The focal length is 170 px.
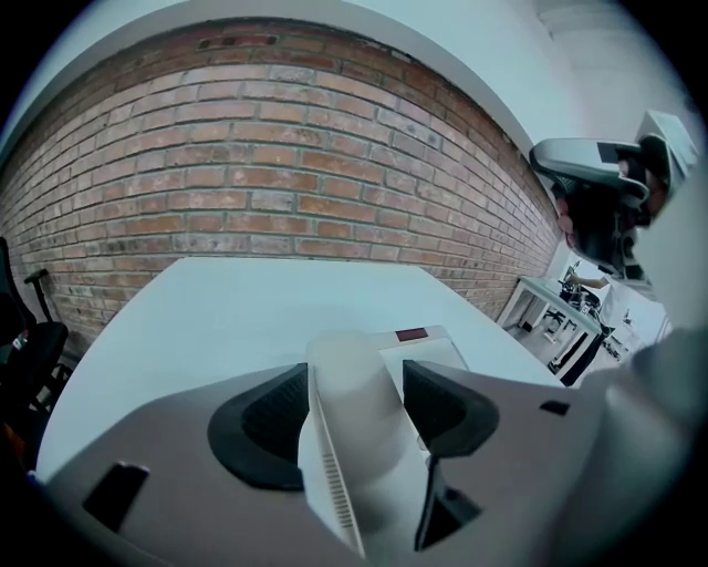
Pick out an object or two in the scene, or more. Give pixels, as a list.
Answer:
- handset (360, 476)

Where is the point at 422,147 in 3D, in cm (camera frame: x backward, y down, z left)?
(-42.2, -42.2, -20.7)

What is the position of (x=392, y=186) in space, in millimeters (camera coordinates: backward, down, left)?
(-460, -289, -109)

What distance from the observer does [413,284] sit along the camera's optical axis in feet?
1.548

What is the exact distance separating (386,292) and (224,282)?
37.6cm

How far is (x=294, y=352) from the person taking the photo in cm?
21.4

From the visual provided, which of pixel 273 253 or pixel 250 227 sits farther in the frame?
pixel 273 253

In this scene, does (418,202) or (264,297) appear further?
(418,202)

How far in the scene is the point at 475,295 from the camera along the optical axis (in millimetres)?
904

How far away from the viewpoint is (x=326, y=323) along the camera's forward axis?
0.277m

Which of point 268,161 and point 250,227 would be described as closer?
point 268,161

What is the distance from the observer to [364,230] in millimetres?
503

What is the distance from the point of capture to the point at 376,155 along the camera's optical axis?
403mm

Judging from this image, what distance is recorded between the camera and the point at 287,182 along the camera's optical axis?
0.370m

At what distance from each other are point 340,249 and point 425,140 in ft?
1.477

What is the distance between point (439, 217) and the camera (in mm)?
564

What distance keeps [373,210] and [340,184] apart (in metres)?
0.126

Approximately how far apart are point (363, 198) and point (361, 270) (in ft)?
0.693
